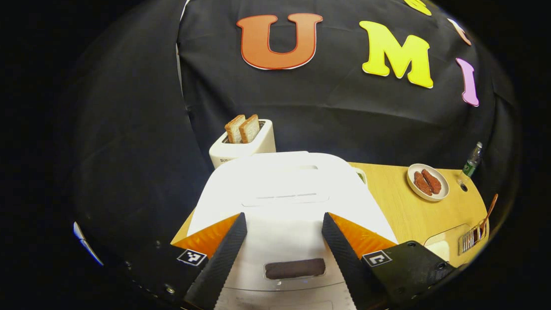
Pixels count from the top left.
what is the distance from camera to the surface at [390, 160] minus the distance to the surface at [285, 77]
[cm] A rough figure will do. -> 10 centimeters
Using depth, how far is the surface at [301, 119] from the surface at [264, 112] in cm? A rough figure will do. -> 14 centimeters
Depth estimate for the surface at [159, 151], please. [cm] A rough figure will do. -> 51 centimeters
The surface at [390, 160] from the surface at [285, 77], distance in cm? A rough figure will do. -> 60 centimeters
